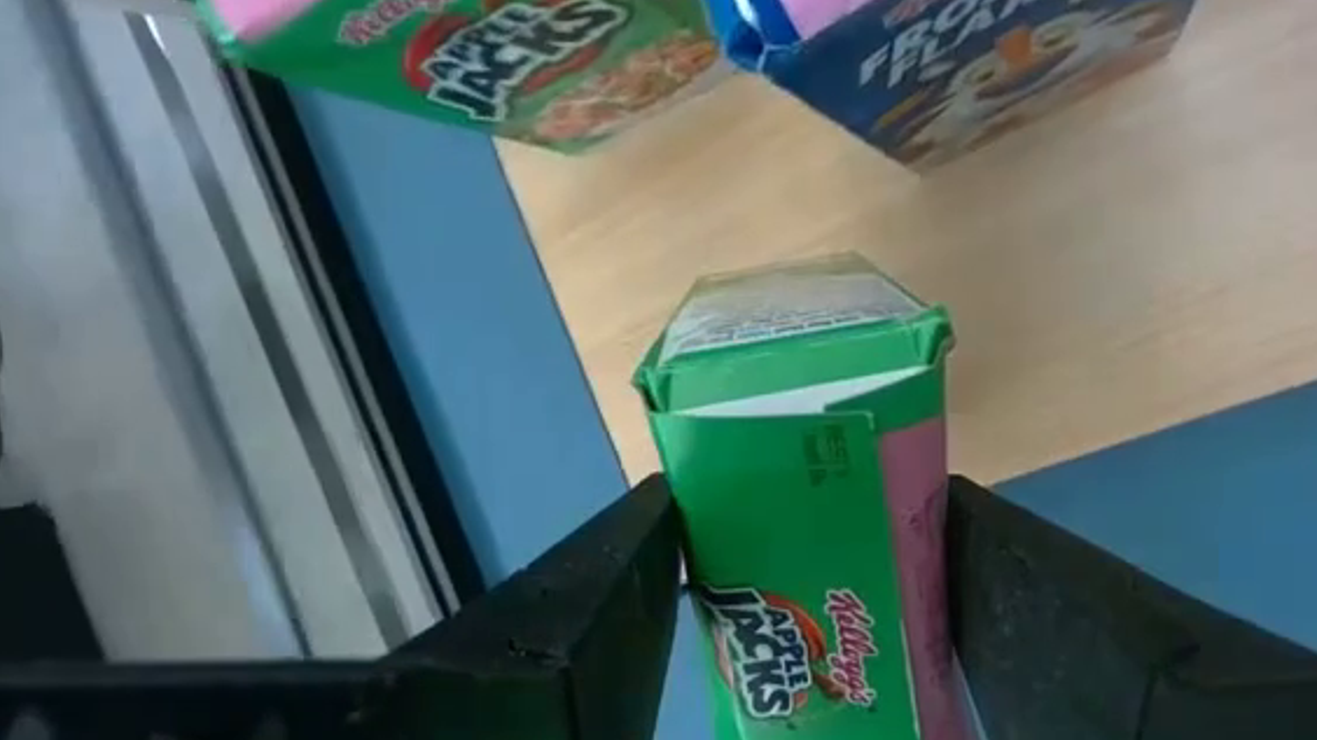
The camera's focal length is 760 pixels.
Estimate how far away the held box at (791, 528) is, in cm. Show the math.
Real size ≈ 3.3 cm
Edges: (681, 536), (945, 518)
Apparent size = sqrt((945 - 681)^2 + (536 - 518)^2) = 265 px
Distance = focal length * real size / apparent size = 760 * 3.3 / 265 = 9.5 cm
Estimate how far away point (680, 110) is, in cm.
24.8
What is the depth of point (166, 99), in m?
0.374
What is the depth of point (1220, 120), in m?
0.196
